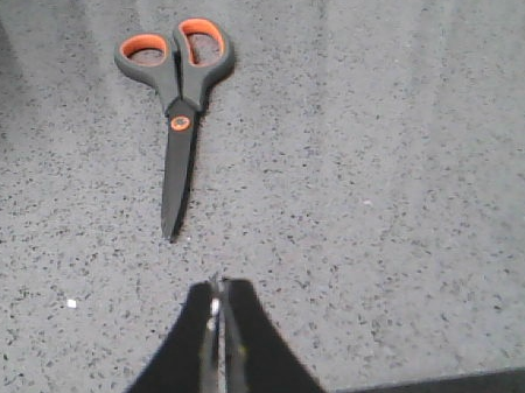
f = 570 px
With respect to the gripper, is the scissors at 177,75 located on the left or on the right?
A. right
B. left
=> B
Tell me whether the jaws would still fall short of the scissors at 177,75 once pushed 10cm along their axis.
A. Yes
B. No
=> A
